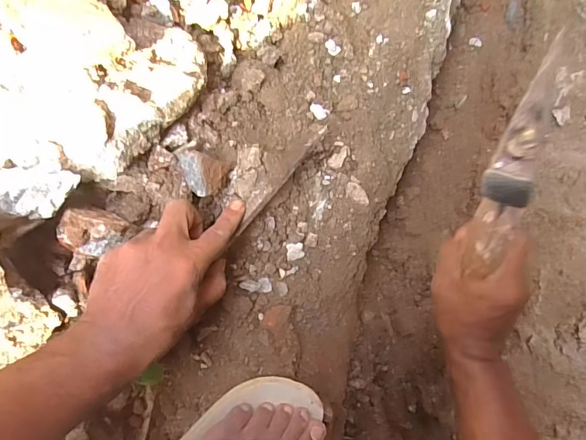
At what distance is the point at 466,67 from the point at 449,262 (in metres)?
0.467

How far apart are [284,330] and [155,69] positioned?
0.952 ft

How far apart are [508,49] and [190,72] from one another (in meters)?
0.537

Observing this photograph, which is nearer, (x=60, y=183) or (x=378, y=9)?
(x=60, y=183)

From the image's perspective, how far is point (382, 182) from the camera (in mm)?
524

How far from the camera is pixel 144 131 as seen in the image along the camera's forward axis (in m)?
0.357

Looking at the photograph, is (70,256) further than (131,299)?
Yes

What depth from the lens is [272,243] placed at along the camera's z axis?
1.498 feet

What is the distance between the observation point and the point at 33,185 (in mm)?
337

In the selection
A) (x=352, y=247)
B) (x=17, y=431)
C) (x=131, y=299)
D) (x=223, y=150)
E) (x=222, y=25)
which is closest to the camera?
(x=17, y=431)

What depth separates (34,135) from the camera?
14.49 inches

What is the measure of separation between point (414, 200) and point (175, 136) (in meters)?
0.452

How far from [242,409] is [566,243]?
42.7cm

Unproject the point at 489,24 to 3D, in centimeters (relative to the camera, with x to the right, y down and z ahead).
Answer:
(32.2, -32.1, 71.4)

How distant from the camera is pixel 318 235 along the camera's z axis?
0.486 m

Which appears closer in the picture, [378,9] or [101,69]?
[101,69]

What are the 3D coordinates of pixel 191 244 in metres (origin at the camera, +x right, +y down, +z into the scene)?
(-0.083, 0.020, 0.355)

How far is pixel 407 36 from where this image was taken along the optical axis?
1.737 feet

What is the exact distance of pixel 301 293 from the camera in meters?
0.487

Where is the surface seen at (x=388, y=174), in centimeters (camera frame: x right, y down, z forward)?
(11.6, -5.5, 52.9)

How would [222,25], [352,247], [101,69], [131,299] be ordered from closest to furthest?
[131,299] → [101,69] → [222,25] → [352,247]

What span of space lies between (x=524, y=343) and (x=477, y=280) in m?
0.248

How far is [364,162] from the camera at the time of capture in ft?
1.655
